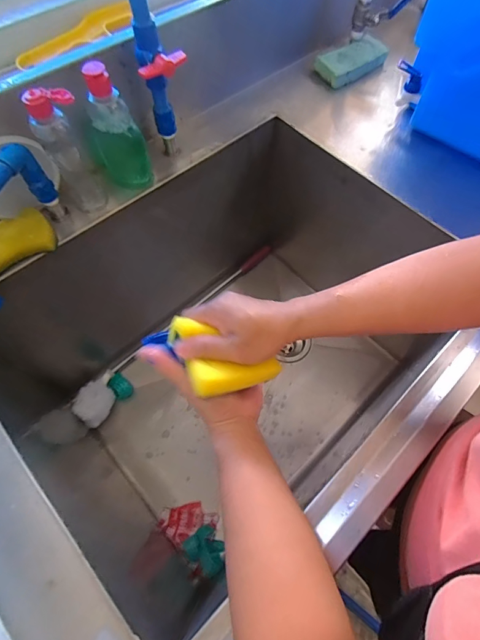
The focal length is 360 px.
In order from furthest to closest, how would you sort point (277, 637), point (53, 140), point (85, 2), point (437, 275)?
point (85, 2) → point (53, 140) → point (437, 275) → point (277, 637)

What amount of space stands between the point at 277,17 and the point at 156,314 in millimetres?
675

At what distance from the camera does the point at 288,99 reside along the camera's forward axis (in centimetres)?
65.0

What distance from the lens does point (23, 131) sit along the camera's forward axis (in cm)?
45.7

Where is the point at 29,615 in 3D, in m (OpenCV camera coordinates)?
(-0.185, 0.262, 0.331)

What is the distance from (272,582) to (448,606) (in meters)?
0.131

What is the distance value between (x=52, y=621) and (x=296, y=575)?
22.5cm

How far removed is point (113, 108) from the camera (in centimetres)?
46.6

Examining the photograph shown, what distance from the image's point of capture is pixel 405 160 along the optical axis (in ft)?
1.994

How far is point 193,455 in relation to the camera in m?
0.728

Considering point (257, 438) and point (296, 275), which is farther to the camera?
point (296, 275)

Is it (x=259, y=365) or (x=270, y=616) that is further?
(x=259, y=365)

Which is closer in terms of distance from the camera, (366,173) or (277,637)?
(277,637)

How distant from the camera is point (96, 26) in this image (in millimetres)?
488

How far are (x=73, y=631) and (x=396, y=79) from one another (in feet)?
3.127

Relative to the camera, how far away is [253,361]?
36.3 cm

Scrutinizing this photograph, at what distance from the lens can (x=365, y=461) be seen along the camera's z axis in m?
0.365

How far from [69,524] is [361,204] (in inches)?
24.03

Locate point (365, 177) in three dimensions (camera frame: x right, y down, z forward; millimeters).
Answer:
(205, -231, 570)

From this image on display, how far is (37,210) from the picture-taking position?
20.09 inches

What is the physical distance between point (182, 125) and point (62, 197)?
239mm

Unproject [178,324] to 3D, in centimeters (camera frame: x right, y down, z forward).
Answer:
(-6.1, 0.5, 36.8)

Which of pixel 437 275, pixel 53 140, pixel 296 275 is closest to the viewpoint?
pixel 437 275
